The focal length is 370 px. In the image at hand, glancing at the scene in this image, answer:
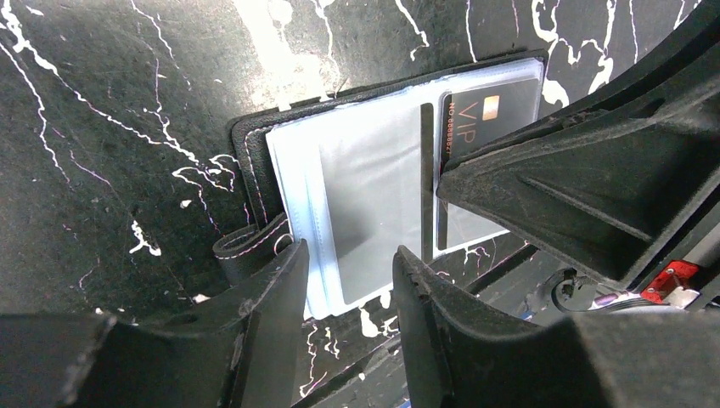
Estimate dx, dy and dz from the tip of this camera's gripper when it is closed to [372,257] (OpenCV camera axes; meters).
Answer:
(0.011, 0.005, 0.023)

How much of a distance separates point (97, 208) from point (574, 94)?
0.805 ft

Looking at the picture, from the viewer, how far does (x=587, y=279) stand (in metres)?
0.300

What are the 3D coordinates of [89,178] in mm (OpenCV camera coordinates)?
(-82, -9, 113)

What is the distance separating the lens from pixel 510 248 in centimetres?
25.1

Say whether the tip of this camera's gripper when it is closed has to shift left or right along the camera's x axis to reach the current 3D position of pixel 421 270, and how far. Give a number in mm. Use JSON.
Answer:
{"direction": "right", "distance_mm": 23}

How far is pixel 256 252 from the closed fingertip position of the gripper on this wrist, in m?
0.036

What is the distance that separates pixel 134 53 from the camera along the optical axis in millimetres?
106

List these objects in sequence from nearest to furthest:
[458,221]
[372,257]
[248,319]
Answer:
[248,319], [372,257], [458,221]

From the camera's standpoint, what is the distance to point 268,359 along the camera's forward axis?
0.083 m

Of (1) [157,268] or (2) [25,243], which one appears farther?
(1) [157,268]

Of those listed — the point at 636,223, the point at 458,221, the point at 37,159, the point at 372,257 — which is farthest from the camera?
the point at 458,221

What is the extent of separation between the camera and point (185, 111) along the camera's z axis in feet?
0.390

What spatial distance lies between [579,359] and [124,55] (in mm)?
127

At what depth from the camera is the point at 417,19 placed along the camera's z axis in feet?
0.479

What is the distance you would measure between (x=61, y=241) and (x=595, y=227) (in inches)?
7.43

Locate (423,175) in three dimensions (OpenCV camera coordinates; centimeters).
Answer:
(3.2, -1.5, 17.0)

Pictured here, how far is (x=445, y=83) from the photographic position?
6.25 inches

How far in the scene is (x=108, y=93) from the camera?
107 mm

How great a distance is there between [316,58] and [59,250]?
10.7cm

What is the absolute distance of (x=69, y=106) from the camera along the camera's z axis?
104mm

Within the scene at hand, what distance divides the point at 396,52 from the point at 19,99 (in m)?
0.123

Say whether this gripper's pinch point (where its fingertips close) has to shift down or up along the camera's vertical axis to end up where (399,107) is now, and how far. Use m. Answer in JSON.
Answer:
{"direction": "up", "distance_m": 0.058}

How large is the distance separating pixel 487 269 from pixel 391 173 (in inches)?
5.03

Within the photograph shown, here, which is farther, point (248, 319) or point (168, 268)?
point (168, 268)

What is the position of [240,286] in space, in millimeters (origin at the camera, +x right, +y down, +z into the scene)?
(-30, 21, 98)

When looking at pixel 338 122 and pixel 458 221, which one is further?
pixel 458 221
